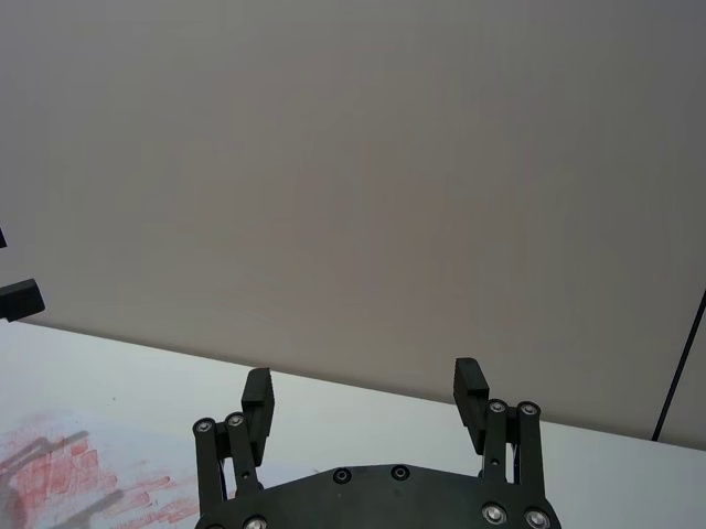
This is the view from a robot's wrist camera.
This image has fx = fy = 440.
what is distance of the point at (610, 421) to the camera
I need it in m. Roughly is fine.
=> About 0.41 meters.
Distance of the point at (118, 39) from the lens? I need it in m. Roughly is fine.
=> About 0.36 meters.
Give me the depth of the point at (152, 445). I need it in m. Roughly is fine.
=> About 0.36 meters.
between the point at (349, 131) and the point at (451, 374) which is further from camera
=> The point at (451, 374).
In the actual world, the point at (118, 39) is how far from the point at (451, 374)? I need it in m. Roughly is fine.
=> About 0.42 meters.
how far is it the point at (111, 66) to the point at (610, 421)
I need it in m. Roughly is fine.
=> About 0.56 meters.
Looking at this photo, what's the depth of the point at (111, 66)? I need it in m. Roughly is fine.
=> About 0.37 meters.
